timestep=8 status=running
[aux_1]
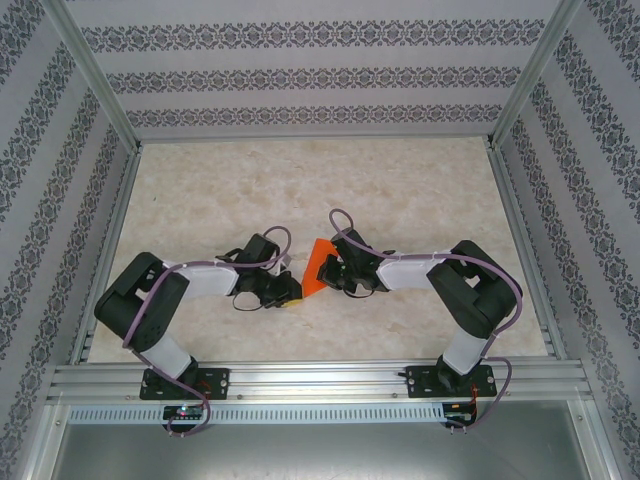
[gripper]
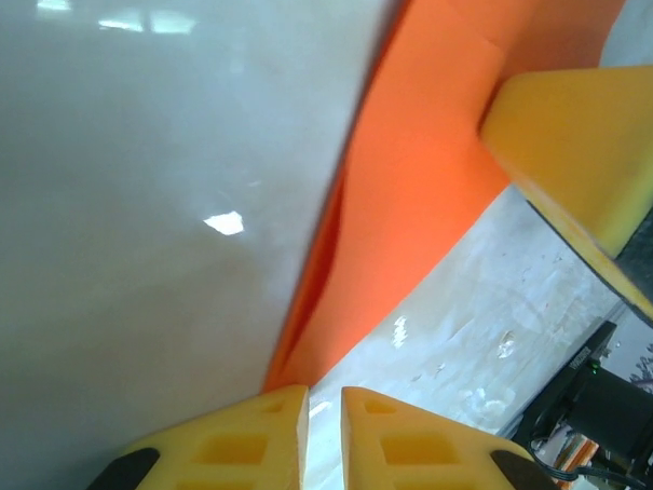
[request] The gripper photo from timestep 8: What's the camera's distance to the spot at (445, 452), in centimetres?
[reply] Looks like 6.9 cm.
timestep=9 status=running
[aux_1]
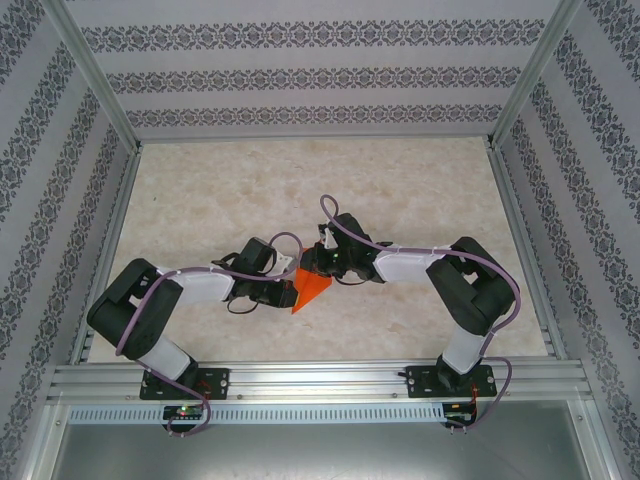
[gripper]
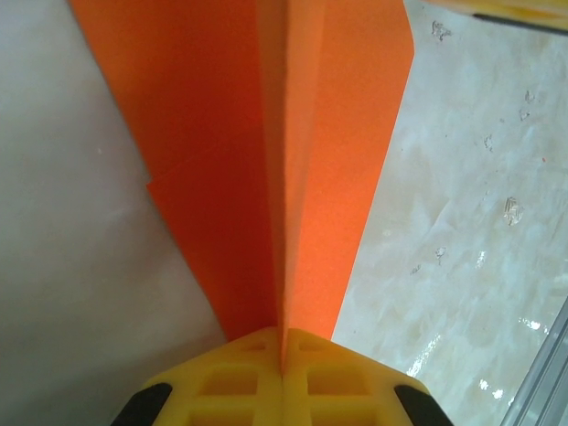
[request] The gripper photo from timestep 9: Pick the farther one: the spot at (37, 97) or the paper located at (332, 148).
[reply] The paper located at (332, 148) sits farther back.
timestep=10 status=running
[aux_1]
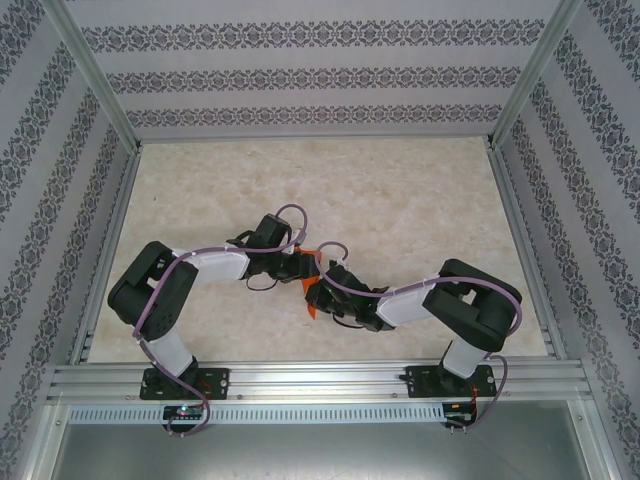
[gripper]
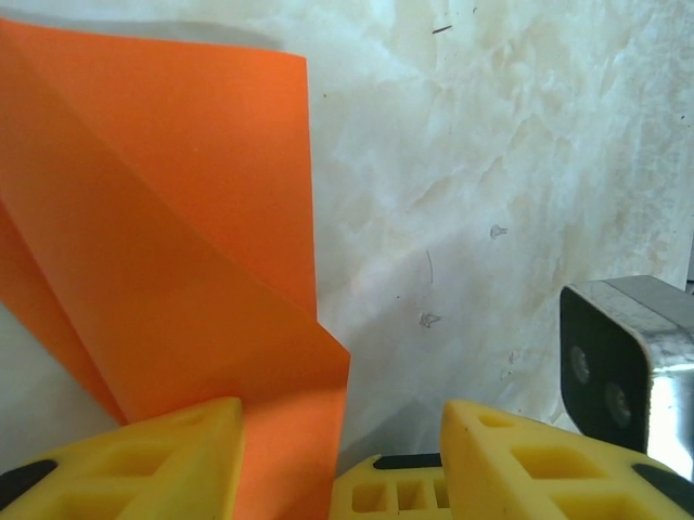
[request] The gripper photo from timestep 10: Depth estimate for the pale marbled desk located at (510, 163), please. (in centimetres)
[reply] Around 17.9 cm.
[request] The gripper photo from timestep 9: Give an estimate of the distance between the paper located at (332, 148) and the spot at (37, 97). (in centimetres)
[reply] About 7.1 cm.
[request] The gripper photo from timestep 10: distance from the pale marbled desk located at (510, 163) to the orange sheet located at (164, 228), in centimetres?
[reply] They're about 14.9 cm apart.
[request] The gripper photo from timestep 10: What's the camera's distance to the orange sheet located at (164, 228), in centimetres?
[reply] Its depth is about 7.9 cm.
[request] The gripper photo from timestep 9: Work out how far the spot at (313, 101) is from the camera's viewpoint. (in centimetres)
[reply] About 10.0 cm from the camera.
